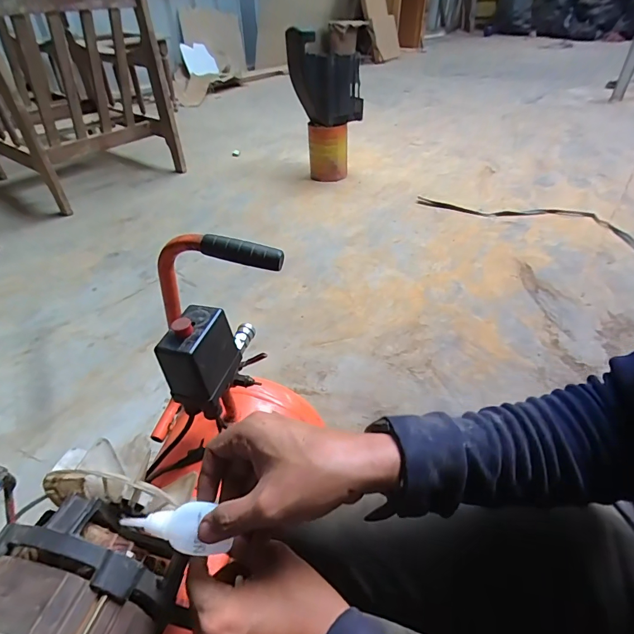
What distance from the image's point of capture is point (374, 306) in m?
1.16

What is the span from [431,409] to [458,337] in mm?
261

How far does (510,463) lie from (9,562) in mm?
347

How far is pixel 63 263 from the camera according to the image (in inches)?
54.64

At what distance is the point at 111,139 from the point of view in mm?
1890

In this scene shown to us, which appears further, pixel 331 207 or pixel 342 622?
pixel 331 207

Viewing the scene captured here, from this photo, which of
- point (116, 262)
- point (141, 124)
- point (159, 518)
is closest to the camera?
point (159, 518)

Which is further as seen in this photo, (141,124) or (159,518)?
(141,124)

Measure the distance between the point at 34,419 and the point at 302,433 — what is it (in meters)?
0.86

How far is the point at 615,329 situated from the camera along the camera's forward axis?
3.459 ft

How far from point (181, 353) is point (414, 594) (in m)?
0.31

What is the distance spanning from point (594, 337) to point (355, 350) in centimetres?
63.0

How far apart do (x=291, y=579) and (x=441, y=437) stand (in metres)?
0.14

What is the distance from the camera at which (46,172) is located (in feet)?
5.16

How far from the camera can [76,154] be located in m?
1.70

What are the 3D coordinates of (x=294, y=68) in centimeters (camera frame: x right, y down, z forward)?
(-9.4, -103.7, 164.2)

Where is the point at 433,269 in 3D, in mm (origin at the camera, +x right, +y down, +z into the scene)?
(381, -154, 1289)

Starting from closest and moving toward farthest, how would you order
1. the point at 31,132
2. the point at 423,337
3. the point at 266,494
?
the point at 266,494
the point at 423,337
the point at 31,132

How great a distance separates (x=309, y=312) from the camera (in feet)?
3.69

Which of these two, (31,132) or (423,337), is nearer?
(423,337)

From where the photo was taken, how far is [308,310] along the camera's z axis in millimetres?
1131

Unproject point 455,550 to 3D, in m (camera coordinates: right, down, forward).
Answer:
(0.135, 0.228, 0.385)

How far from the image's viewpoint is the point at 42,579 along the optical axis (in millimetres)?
248
